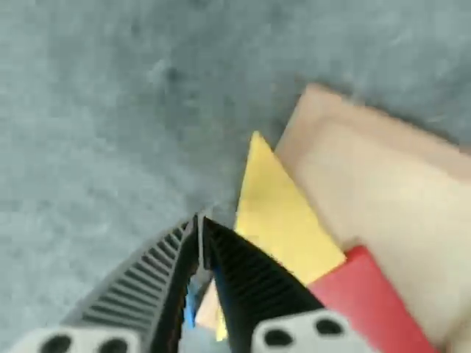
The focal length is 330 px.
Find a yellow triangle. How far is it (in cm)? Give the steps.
Position in the image: (277, 220)
Endpoints: (244, 176), (315, 279)
Size in the image = √((315 − 244)² + (279 − 176)²) = 125 px
Real size ≈ 6.1 cm
Distance from the camera = focal length × real size ÷ size in the image = 330 × 6.1 ÷ 125 = 16.1 cm
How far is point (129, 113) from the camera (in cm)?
16.1
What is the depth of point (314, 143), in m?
0.144
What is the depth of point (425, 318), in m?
0.161
